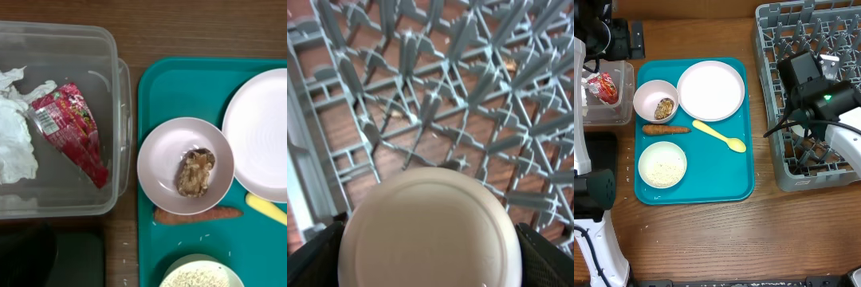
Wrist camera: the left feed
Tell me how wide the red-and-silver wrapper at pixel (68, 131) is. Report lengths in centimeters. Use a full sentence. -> Measured across, the red-and-silver wrapper at pixel (68, 131) comes to 5.4 centimeters.
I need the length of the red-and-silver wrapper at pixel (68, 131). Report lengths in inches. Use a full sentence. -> At its longest, the red-and-silver wrapper at pixel (68, 131) measures roughly 5.2 inches.
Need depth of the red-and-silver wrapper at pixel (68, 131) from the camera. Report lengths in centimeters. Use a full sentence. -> From where the picture was taken, the red-and-silver wrapper at pixel (68, 131) is about 32.7 centimeters away.
